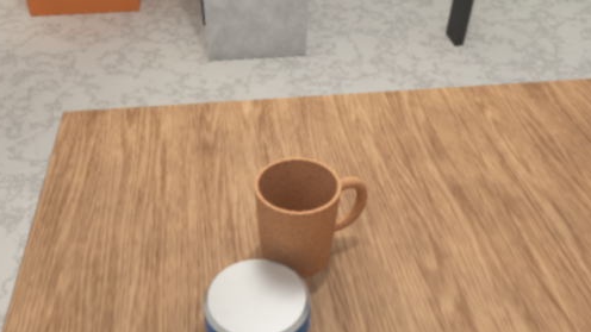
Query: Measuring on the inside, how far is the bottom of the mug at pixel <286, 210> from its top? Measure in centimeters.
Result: 8.1
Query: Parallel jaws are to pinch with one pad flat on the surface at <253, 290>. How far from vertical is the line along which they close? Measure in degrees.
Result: 0
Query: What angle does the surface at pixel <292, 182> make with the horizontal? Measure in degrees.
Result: 88
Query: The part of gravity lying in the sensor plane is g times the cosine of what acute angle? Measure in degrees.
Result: 39
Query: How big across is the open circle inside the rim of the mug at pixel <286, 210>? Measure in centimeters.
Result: 6.6
